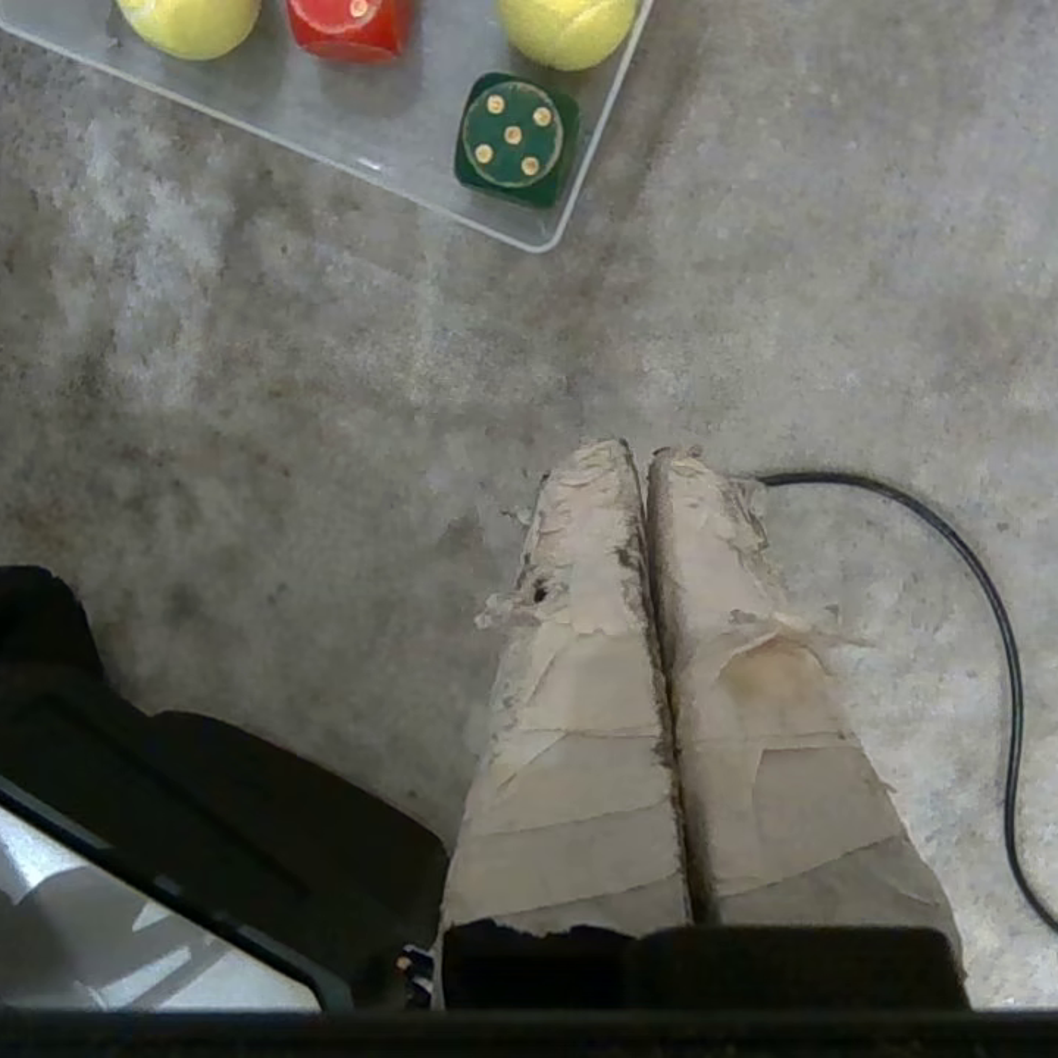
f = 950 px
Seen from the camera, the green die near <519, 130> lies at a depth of 16.6 inches.
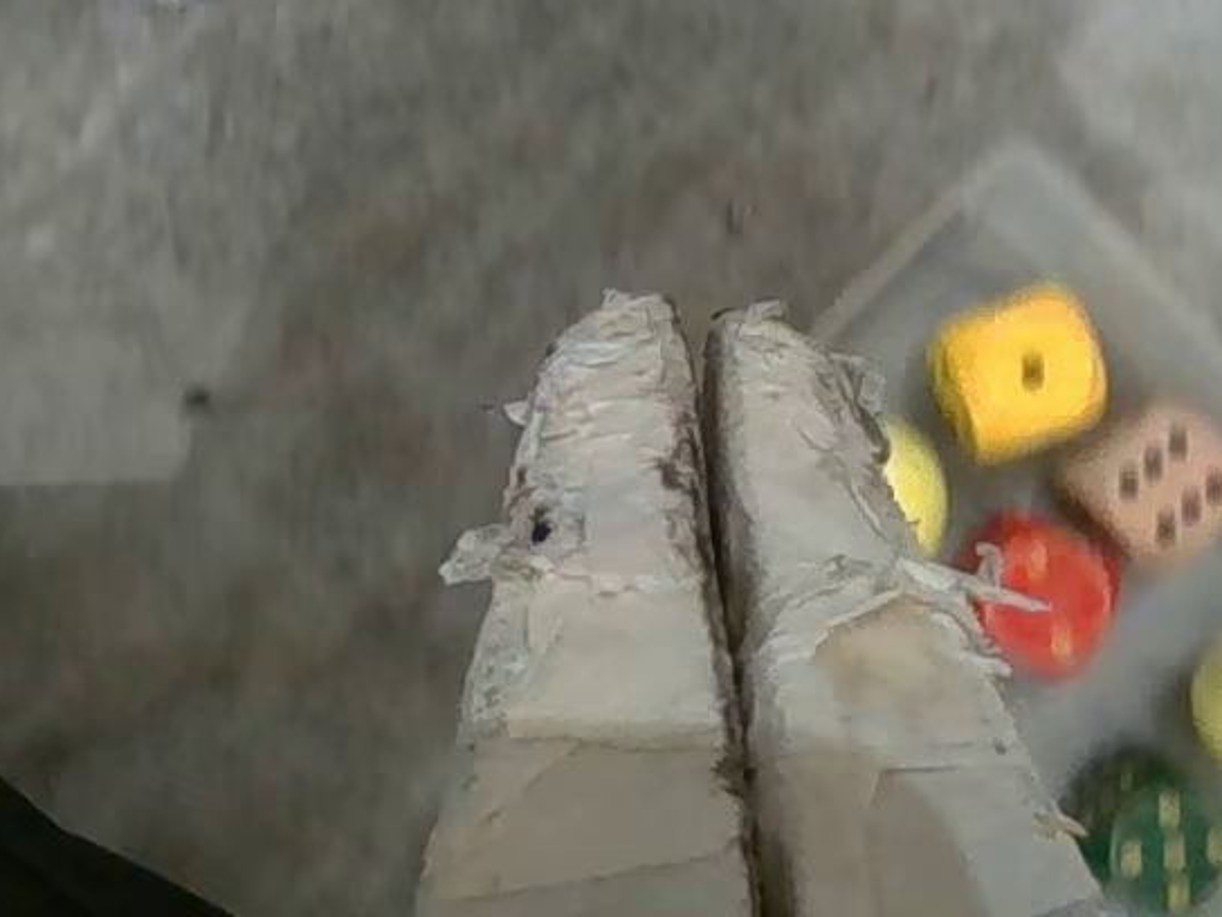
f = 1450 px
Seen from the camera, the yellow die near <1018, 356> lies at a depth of 19.8 inches.
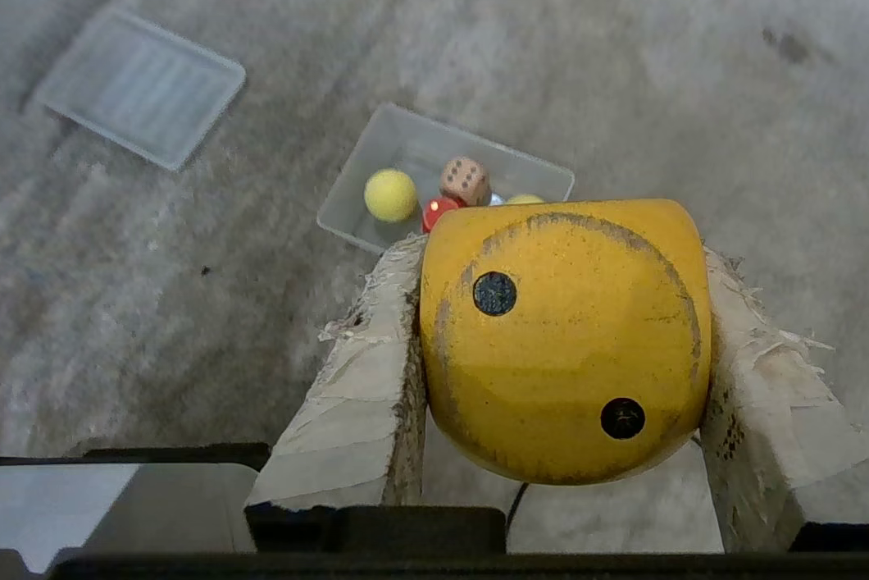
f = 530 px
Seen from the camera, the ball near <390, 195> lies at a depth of 25.1 inches.
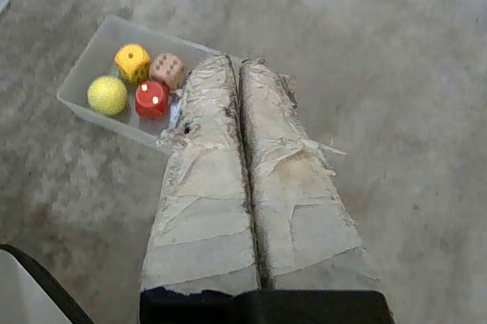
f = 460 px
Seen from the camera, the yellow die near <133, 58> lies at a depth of 30.2 inches.
